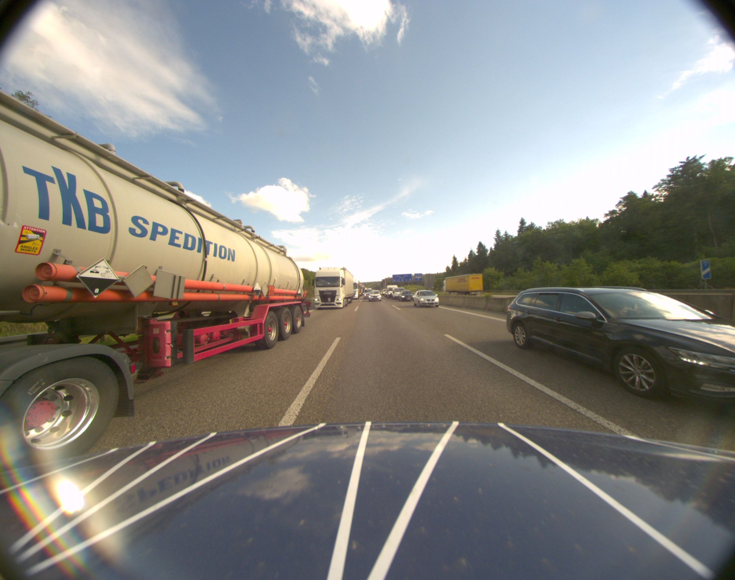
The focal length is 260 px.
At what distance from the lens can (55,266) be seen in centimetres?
254

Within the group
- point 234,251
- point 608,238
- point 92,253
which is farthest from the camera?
point 608,238

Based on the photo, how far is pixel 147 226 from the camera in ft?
11.9

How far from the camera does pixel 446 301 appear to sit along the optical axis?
25.2 meters

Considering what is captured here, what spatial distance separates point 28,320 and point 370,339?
7.31m

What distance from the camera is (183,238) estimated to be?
431cm

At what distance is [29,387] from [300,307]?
26.6ft

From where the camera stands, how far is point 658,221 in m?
58.5

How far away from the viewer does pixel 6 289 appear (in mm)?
2279

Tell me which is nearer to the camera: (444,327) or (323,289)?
(444,327)

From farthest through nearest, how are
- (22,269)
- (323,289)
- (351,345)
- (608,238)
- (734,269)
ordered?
(608,238), (734,269), (323,289), (351,345), (22,269)

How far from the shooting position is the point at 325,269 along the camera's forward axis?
24647 millimetres

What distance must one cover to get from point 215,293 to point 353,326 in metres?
7.88

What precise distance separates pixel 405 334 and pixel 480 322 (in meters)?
4.60

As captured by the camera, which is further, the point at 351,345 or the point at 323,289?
the point at 323,289

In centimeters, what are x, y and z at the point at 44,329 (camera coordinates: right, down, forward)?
(-366, 41, 292)

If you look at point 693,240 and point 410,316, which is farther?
point 693,240

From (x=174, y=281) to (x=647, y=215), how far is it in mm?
97119

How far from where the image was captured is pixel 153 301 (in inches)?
133

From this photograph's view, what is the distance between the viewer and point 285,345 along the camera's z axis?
8.29 m

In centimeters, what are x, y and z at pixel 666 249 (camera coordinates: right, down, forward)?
(6097, -889, 5287)

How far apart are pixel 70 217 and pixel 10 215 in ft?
1.47

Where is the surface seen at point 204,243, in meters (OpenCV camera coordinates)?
(-3.07, -0.93, 4.84)
